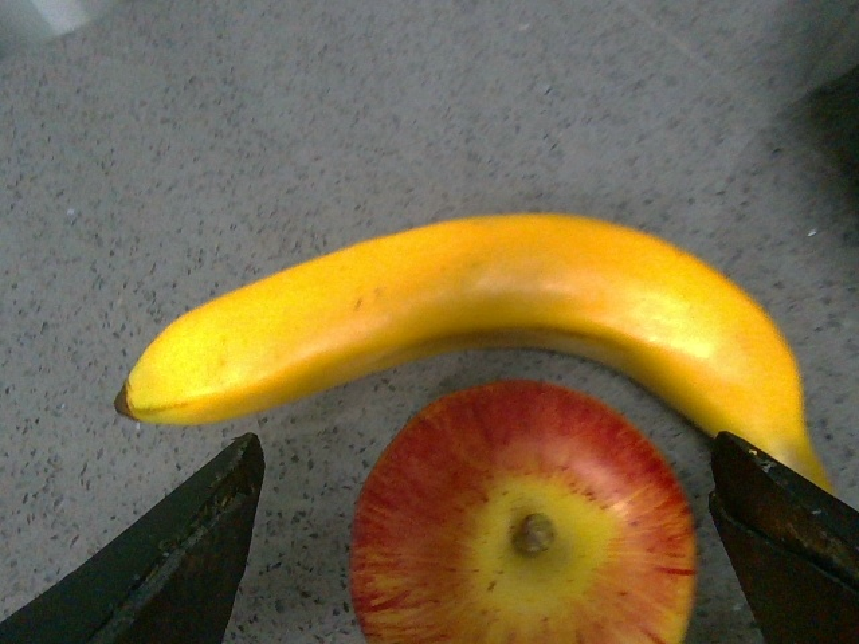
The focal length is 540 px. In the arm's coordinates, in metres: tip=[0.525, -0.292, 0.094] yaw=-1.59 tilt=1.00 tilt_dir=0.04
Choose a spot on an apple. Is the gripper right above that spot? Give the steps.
Apple: pixel (524, 538)
Going straight down, the gripper lands at: (475, 442)
Gap right in the picture: about 0.008 m
Gap up in the picture: about -0.017 m
Picture right, in the arm's axes = (cos(yaw), sin(yaw)) = (cos(-1.59), sin(-1.59)) = (-0.019, -1.000)
Picture up, in the arm's axes = (-sin(yaw), cos(yaw)) = (1.000, -0.019)
Move = gap right * picture right + gap up * picture up = 0.008 * (-0.019, -1.000) + (-0.017) * (1.000, -0.019) = (-0.017, -0.008) m
Goal = tip + move = (0.525, -0.292) + (-0.017, -0.008) = (0.508, -0.300) m
Distance to move = sqrt((-0.017)^2 + (-0.008)^2) = 0.019 m
Lined up (within 0.02 m)? 0.019 < 0.02, so yes
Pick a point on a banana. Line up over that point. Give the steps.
Banana: pixel (470, 302)
Going straight down, the gripper lands at: (475, 442)
Gap right in the picture: about 0.000 m
Gap up in the picture: about 0.042 m
Picture right, in the arm's axes = (cos(yaw), sin(yaw)) = (cos(-1.59), sin(-1.59)) = (-0.019, -1.000)
Picture up, in the arm's axes = (-sin(yaw), cos(yaw)) = (1.000, -0.019)
Move = gap right * picture right + gap up * picture up = 0.000 * (-0.019, -1.000) + 0.042 * (1.000, -0.019) = (0.042, -0.001) m
Goal = tip + move = (0.525, -0.292) + (0.042, -0.001) = (0.567, -0.293) m
Distance to move = sqrt(0.042^2 + (-0.001)^2) = 0.042 m
Lined up before moving (within 0.02 m)? 0.042 >= 0.02, so no
